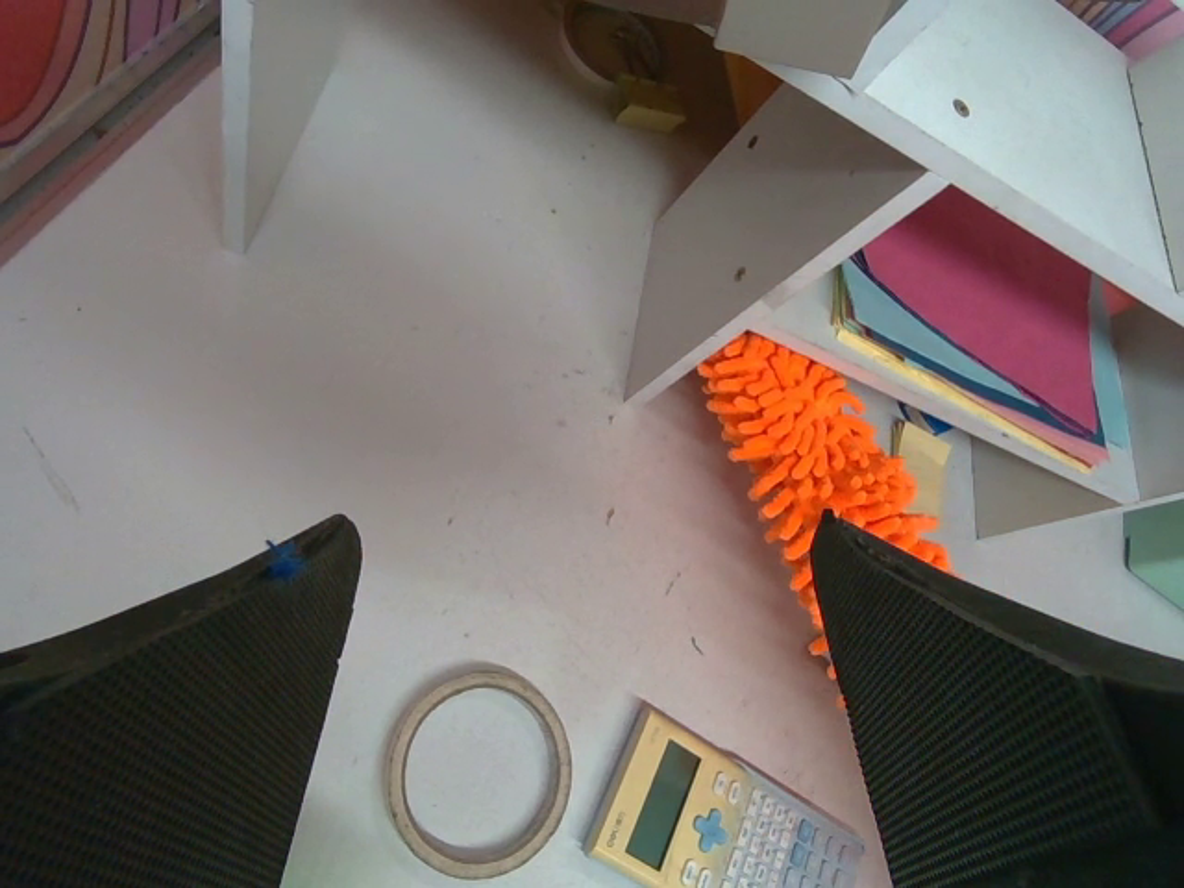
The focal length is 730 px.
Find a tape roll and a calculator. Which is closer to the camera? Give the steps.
Tape roll: at (446, 859), depth: about 33.0 cm
Calculator: at (692, 814), depth: about 38.0 cm
Comparison: 33.0 < 38.0
Closer: tape roll
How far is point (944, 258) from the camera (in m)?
0.434
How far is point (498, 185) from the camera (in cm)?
47.6
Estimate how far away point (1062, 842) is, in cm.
7.3
